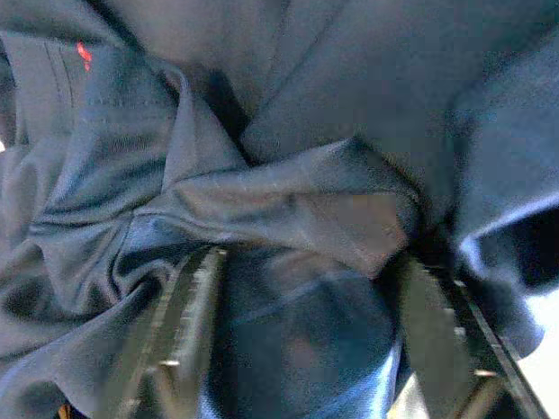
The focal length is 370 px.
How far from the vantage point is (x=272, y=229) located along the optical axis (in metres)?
0.097

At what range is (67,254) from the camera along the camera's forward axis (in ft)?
0.358

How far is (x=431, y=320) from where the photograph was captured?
0.257 feet

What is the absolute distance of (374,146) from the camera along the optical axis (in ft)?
0.298

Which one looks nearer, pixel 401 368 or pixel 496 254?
pixel 496 254

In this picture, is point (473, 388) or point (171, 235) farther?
point (171, 235)

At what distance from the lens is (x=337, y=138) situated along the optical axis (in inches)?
3.73

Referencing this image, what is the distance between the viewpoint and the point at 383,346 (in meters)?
0.092

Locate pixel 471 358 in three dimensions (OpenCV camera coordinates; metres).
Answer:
(0.035, 0.027, 0.066)

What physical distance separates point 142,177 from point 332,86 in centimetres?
6.2

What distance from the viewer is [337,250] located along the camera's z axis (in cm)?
9.3

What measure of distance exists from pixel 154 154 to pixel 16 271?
57 mm

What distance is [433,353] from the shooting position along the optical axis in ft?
0.256

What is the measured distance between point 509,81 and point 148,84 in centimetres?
9.7

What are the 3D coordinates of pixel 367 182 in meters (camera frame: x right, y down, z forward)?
(0.021, -0.007, 0.089)

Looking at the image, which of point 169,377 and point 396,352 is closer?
point 169,377

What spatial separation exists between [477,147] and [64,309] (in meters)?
0.119

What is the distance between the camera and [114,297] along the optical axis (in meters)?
0.107

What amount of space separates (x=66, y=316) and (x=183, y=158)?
0.061 m

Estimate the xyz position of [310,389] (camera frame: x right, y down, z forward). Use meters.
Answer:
(0.008, 0.044, 0.090)

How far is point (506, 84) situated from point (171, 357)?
0.077 m
